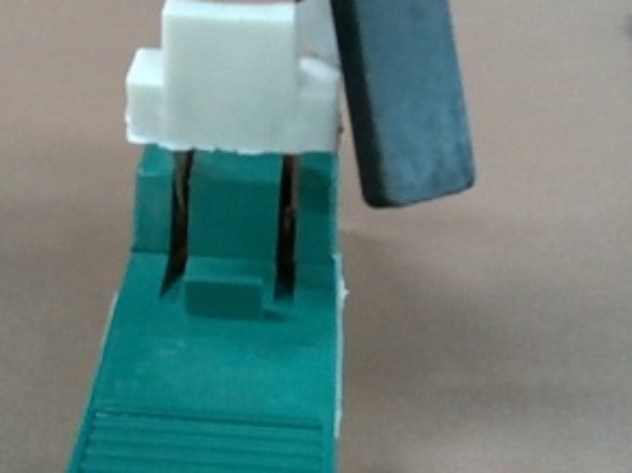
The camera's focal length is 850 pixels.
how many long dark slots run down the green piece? two
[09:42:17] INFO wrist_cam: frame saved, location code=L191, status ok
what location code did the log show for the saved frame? the log shows location code L191.
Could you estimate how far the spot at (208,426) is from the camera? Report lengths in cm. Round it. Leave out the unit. 14
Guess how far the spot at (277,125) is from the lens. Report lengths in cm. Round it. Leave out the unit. 17
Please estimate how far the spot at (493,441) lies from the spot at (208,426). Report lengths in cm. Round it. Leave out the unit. 7
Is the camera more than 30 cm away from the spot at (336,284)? No.
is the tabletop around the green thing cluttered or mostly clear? mostly clear
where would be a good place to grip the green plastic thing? by its sides, near the ridged part
